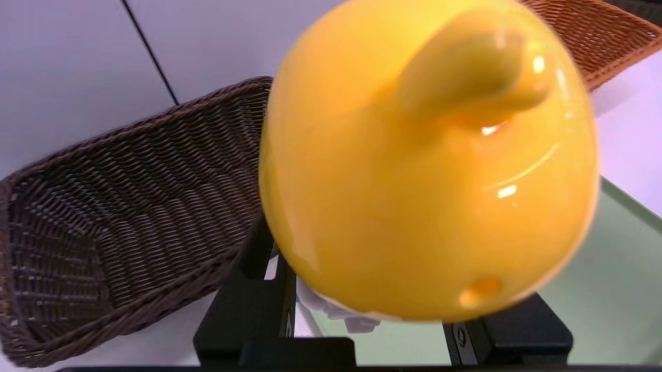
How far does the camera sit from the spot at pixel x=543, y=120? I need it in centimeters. Roughly 6.3cm.
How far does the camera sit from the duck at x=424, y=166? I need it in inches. Roughly 2.4in.
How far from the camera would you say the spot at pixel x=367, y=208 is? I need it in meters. Roughly 0.064m.
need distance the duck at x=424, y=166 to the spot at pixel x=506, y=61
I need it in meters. Roughly 0.021m.
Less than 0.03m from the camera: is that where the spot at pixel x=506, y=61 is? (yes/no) No.
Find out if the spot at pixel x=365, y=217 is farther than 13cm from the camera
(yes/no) No.
